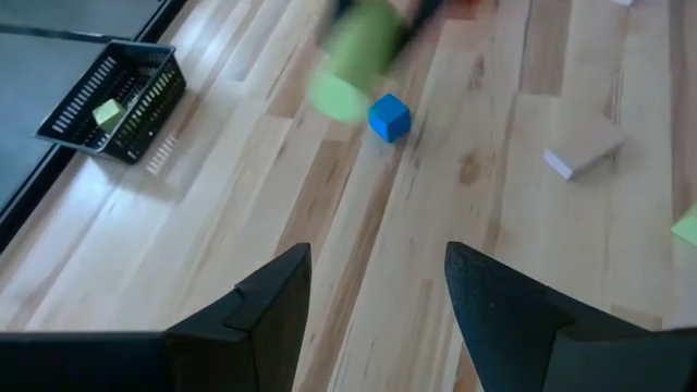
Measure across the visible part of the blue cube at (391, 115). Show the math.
True size ≈ 3.8 cm
Opposite edges: (377, 133), (403, 102)
Size in the image = √((403 - 377)² + (133 - 102)²) = 40 px
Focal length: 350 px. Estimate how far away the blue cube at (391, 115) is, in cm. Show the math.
Distance from the camera = focal length × true size / size in the image = 350 × 3.8 / 40 = 33.2 cm
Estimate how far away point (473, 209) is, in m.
0.310
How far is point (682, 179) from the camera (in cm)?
28.5
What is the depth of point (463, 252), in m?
0.097
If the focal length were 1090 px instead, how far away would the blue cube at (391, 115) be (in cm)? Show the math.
Distance from the camera = focal length × true size / size in the image = 1090 × 3.8 / 40 = 103.5 cm
